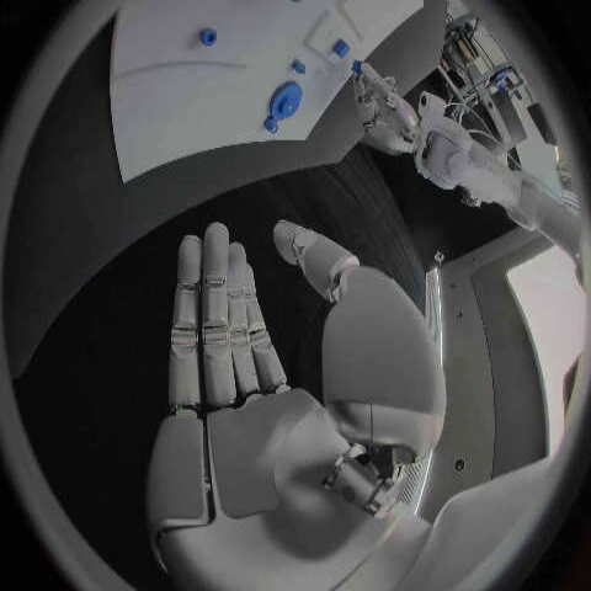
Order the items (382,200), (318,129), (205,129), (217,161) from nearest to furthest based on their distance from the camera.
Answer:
1. (205,129)
2. (217,161)
3. (318,129)
4. (382,200)

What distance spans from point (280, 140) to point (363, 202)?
1486mm

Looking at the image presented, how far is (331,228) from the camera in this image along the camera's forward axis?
1.137 metres

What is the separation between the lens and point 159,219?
228mm

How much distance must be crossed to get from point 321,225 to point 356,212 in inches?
20.43

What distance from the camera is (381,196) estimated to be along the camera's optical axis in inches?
70.27

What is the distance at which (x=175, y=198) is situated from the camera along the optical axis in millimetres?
224

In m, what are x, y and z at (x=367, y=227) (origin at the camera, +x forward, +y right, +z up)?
(1.407, 0.718, 0.512)

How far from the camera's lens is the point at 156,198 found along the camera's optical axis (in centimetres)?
18.9

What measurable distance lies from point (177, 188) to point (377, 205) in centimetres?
198.3

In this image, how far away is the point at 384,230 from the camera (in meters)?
1.594

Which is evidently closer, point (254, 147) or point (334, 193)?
point (254, 147)

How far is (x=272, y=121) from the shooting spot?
214 millimetres

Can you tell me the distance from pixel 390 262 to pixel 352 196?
66.1 centimetres

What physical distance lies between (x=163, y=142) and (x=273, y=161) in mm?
292

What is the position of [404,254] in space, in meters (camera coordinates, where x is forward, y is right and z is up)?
(1.772, 1.426, 0.414)

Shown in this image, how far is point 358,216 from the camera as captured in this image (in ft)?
4.512

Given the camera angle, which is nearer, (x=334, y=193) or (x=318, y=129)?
(x=318, y=129)

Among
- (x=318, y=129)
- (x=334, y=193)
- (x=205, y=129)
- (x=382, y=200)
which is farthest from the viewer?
(x=382, y=200)

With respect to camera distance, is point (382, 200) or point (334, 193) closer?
point (334, 193)

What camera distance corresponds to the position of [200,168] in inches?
8.48

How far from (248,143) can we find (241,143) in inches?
0.64

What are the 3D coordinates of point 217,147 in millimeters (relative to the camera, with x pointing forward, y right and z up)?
(204, -114, 185)
